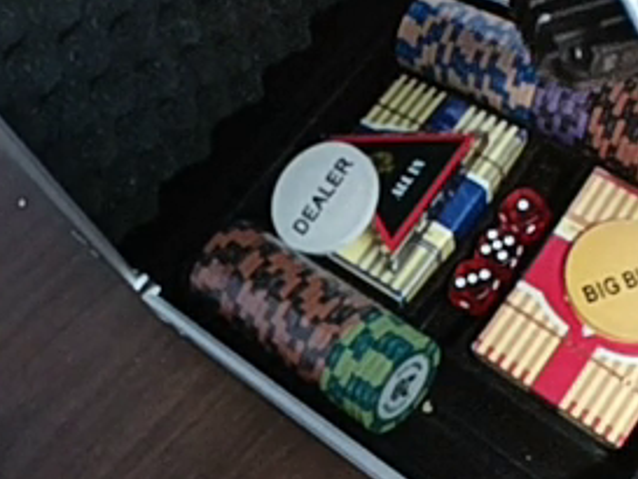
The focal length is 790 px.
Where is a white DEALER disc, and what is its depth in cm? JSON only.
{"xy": [326, 192], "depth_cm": 30.5}
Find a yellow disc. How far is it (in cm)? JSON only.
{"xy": [627, 281], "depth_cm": 25.4}
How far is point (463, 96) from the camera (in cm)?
32.0
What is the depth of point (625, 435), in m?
0.238
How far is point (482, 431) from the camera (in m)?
0.275
